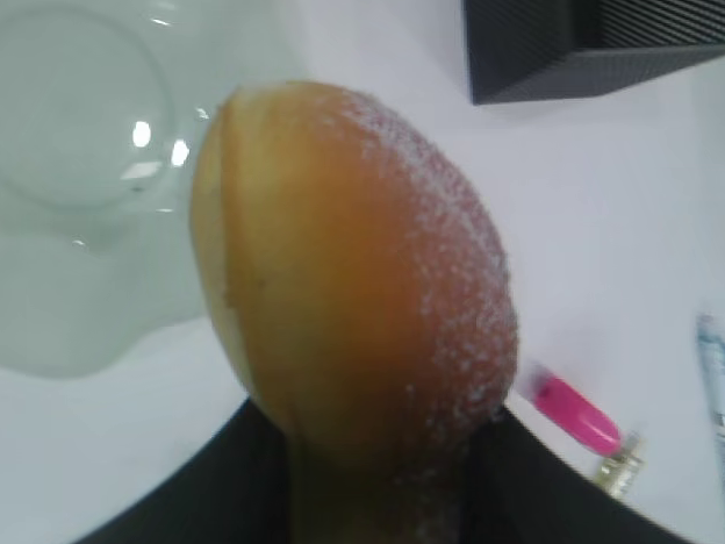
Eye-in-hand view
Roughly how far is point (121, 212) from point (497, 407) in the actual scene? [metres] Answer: The distance is about 0.23m.
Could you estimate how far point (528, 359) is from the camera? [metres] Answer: Estimated at 0.31m.
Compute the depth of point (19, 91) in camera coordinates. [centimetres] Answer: Around 26cm.
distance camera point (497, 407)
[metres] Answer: Looks like 0.09m.
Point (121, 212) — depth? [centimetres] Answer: The camera is 27cm from point (121, 212).
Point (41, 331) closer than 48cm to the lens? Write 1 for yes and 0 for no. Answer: 1
